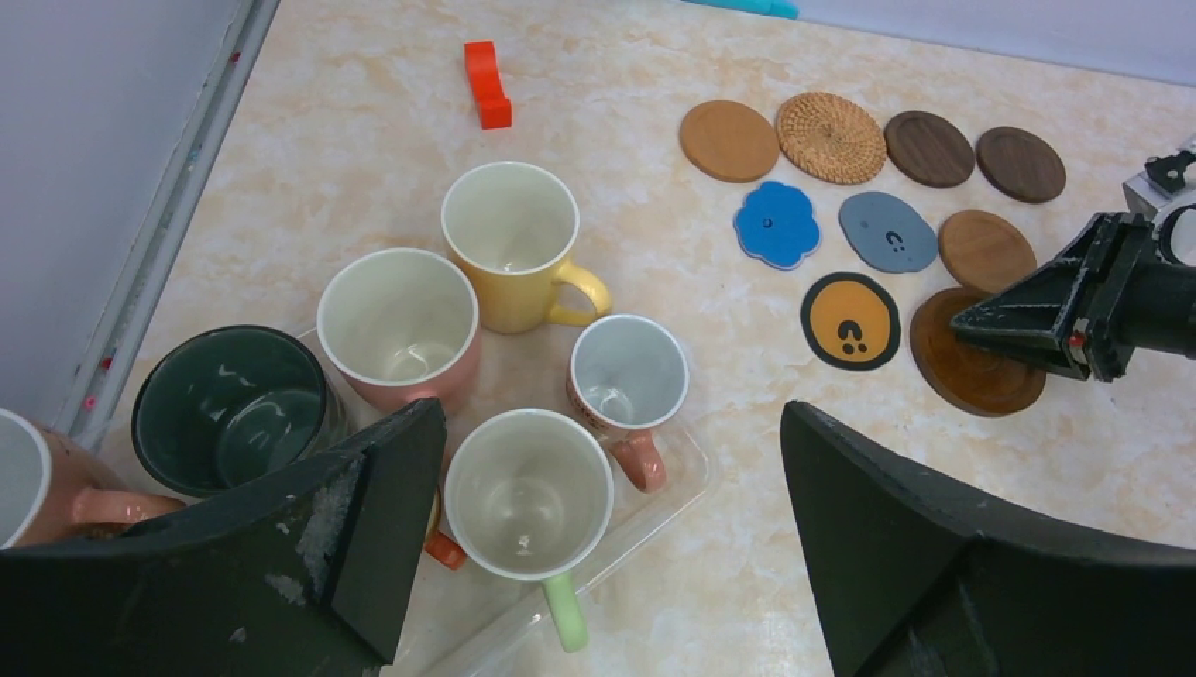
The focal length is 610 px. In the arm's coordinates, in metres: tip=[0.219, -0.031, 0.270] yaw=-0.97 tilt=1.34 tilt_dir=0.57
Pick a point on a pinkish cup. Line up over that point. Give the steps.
Pinkish cup: pixel (34, 481)
Going straight down, the gripper lands at: (548, 551)
Error right in the picture: about -0.239 m
Error up in the picture: about 0.014 m
Picture right, in the arm's axes = (cos(yaw), sin(yaw)) = (cos(-0.97), sin(-0.97)) = (0.565, -0.825)
Picture up, in the arm's axes = (-sin(yaw), cos(yaw)) = (0.825, 0.565)
Move = error right * picture right + error up * picture up = -0.239 * (0.565, -0.825) + 0.014 * (0.825, 0.565) = (-0.123, 0.205) m
Target = tip + move = (0.219, -0.031) + (-0.123, 0.205) = (0.096, 0.174) m
Length of the move = sqrt((-0.123)^2 + 0.205^2) = 0.239 m
Lined up before moving (within 0.02 m)? 0.239 >= 0.02, so no
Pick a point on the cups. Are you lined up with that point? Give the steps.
Cups: pixel (398, 322)
Going straight down, the gripper lands at: (548, 551)
Error right in the picture: about -0.104 m
Error up in the picture: about 0.134 m
Picture right, in the arm's axes = (cos(yaw), sin(yaw)) = (cos(-0.97), sin(-0.97)) = (0.565, -0.825)
Picture up, in the arm's axes = (-sin(yaw), cos(yaw)) = (0.825, 0.565)
Move = error right * picture right + error up * picture up = -0.104 * (0.565, -0.825) + 0.134 * (0.825, 0.565) = (0.052, 0.162) m
Target = tip + move = (0.219, -0.031) + (0.052, 0.162) = (0.271, 0.131) m
Length of the move = sqrt(0.052^2 + 0.162^2) = 0.170 m
Lined up (within 0.02 m)? 0.170 >= 0.02, so no
